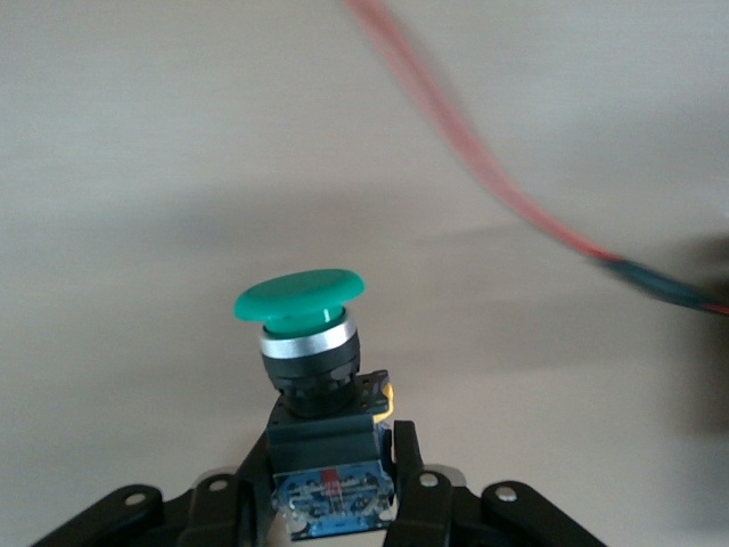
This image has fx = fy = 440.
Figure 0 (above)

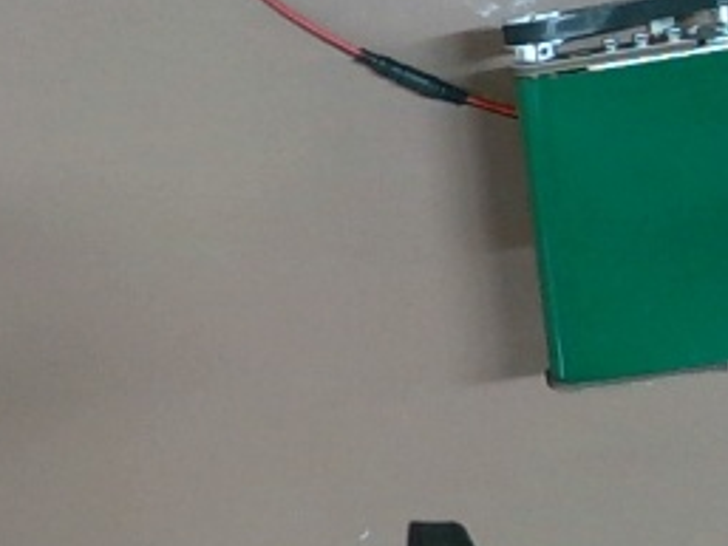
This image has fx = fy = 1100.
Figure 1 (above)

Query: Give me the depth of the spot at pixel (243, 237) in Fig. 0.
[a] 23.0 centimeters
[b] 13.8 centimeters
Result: a
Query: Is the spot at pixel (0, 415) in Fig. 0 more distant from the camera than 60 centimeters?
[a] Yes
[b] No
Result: b
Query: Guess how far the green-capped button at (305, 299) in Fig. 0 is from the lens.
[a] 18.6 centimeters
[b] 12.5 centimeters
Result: b
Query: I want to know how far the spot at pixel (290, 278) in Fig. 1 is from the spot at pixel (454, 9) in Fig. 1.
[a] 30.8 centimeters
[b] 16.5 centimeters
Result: b
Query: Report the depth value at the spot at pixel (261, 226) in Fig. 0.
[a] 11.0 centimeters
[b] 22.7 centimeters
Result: b
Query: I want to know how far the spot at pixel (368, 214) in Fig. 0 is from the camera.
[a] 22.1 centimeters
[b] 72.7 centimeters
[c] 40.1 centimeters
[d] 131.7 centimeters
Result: a
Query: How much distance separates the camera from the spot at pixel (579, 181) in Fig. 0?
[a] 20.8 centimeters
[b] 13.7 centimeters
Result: a
